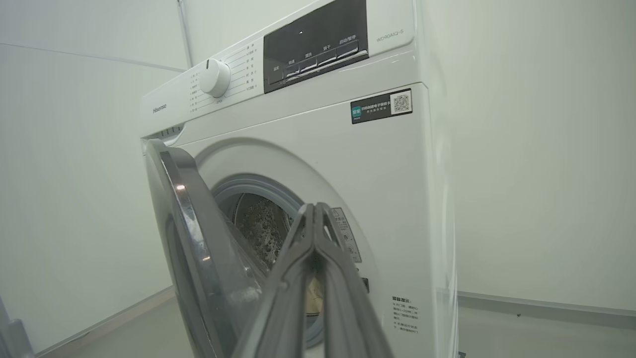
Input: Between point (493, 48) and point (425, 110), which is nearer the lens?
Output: point (425, 110)
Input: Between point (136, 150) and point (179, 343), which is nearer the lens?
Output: point (179, 343)
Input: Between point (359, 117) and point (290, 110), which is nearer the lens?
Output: point (359, 117)
